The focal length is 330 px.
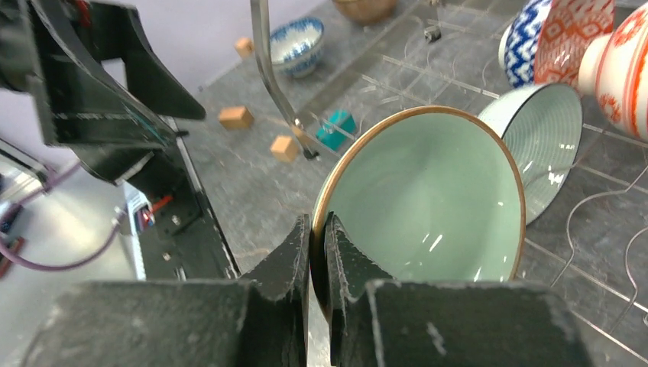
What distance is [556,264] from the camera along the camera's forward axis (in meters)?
0.276

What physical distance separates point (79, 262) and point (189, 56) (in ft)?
1.483

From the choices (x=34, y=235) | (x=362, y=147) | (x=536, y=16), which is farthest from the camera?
(x=34, y=235)

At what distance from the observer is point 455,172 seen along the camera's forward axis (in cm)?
17.2

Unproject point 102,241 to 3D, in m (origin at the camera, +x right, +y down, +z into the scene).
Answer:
(-0.346, 0.089, 0.516)

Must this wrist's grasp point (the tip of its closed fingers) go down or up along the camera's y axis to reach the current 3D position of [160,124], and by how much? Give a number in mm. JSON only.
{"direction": "up", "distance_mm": 63}

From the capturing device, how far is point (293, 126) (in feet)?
1.304

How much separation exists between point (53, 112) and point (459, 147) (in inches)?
10.47

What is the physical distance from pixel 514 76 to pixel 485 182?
0.566 ft

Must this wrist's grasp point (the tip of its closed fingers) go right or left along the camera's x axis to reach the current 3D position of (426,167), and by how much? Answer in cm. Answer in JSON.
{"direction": "right", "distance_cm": 5.5}

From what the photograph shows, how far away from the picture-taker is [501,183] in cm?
16.9

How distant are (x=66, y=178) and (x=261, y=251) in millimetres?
545

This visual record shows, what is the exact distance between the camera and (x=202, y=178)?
517 mm

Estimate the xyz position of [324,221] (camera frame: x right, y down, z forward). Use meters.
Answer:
(0.001, 0.014, 0.127)

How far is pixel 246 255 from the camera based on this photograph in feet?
1.318

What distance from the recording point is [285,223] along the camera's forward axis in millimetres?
406

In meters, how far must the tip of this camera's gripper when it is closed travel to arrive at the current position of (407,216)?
0.054

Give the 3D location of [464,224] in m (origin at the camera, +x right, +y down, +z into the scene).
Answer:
(0.077, 0.022, 0.180)

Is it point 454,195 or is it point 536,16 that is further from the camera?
point 536,16

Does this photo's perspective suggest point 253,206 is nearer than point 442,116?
No

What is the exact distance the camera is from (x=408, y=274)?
174 mm

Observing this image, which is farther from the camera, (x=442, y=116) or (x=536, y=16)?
(x=536, y=16)

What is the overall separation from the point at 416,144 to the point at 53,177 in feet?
2.638

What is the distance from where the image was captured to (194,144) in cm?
58.0

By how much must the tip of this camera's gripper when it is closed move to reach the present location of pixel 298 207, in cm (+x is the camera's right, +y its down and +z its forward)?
(-2.8, 1.2, 26.4)

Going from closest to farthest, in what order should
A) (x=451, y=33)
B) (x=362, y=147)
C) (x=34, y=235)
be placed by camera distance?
(x=362, y=147) < (x=451, y=33) < (x=34, y=235)

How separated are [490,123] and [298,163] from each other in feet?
0.895
